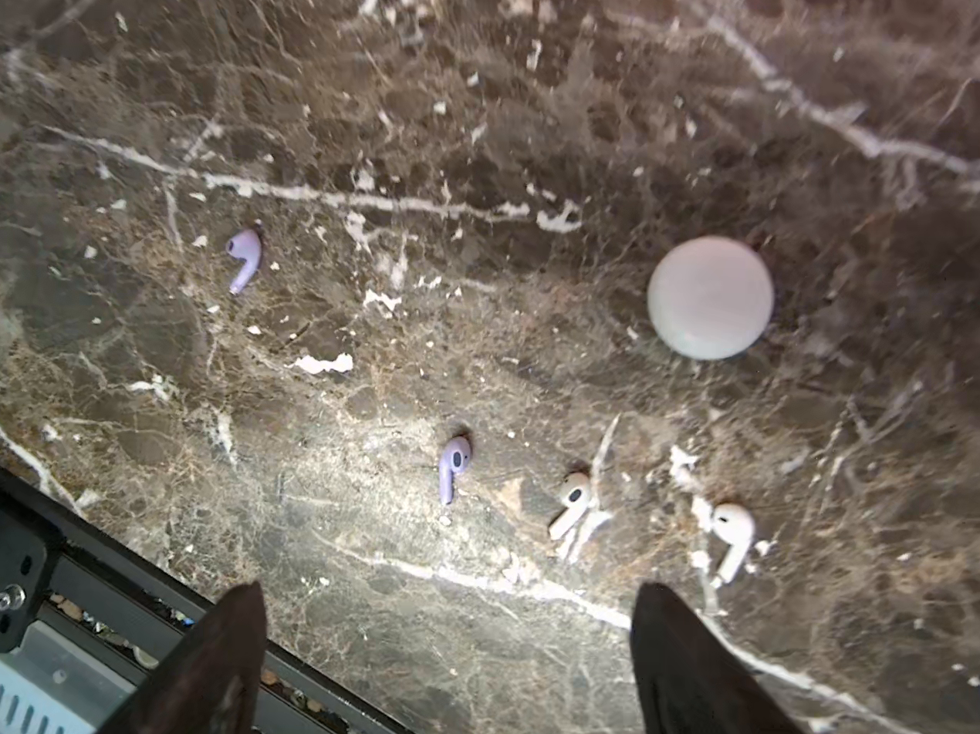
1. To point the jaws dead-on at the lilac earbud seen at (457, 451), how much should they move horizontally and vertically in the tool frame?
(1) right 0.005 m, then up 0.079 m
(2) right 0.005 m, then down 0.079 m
2
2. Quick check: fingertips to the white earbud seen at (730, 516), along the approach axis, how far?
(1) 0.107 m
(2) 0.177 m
1
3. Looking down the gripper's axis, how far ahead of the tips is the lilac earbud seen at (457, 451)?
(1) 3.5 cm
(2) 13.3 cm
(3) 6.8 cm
2
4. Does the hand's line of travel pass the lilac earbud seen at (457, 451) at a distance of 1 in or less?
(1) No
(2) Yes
1
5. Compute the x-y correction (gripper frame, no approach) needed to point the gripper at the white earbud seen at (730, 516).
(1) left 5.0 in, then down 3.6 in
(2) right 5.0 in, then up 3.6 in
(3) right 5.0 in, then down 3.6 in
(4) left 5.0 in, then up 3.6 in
3
